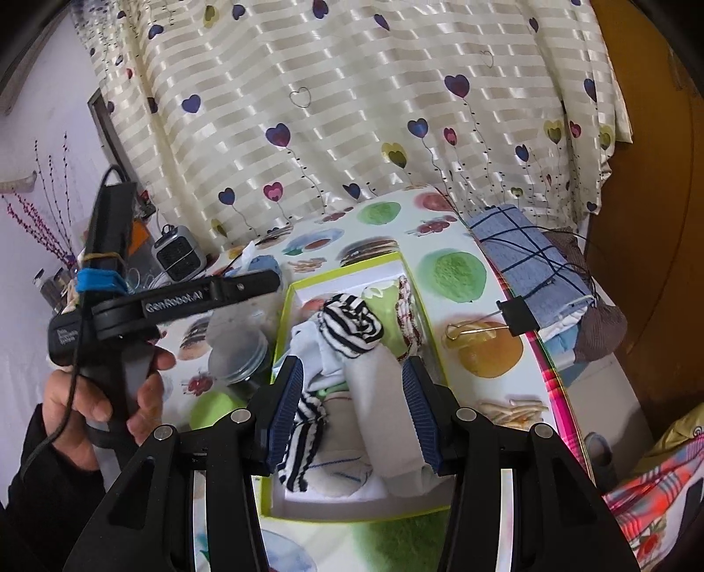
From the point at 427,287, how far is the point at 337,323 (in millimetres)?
160

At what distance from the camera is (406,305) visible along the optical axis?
249mm

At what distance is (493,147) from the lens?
0.554m

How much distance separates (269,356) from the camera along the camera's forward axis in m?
0.255

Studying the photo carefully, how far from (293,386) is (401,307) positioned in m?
0.164

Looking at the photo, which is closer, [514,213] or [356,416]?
[356,416]

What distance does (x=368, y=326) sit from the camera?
0.199 metres

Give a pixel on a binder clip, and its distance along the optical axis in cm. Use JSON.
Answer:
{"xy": [515, 315], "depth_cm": 24.1}

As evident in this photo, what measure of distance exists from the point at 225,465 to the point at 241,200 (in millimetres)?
680

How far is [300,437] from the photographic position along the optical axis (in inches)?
6.36

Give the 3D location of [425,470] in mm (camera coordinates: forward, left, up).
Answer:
(133, -45, -105)

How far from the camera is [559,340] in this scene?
48.4 centimetres

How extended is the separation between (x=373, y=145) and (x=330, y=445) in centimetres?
62.7

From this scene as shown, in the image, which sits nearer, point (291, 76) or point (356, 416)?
point (356, 416)

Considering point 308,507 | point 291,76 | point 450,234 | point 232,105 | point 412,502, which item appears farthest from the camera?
point 232,105

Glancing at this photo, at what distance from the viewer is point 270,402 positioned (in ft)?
0.277

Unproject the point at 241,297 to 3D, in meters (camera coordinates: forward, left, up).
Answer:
(0.180, 0.076, -0.001)

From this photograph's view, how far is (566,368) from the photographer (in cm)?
48.1

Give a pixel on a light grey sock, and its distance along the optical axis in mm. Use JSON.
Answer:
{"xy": [387, 409], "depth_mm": 156}

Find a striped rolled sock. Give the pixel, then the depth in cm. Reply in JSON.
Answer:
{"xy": [352, 326], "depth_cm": 19.7}
